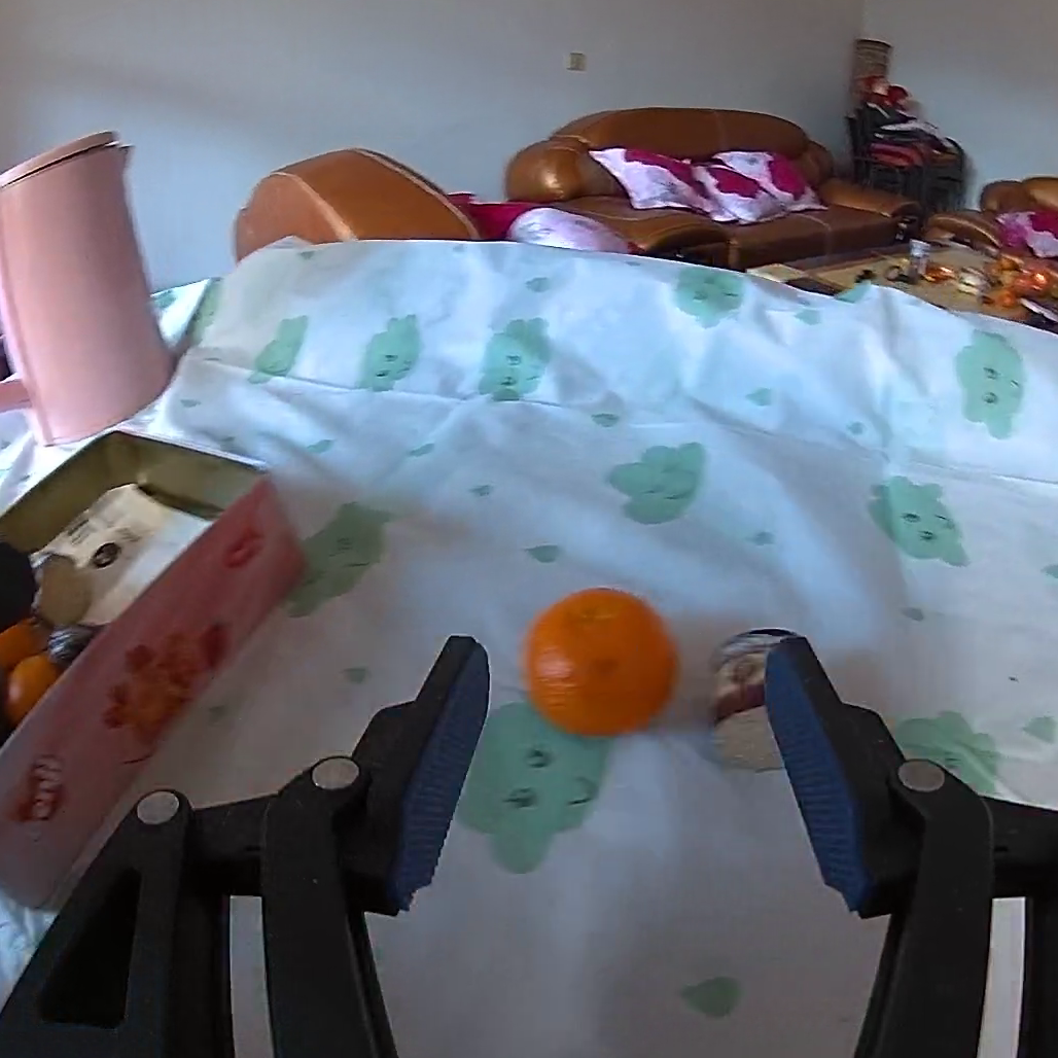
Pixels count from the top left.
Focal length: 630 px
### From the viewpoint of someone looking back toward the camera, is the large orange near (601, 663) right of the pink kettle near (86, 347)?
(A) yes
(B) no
B

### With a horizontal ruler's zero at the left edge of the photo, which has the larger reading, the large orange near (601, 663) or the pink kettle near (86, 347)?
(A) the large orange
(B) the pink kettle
A

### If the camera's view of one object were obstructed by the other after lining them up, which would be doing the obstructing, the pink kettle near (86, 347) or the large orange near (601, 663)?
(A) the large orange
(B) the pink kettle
A

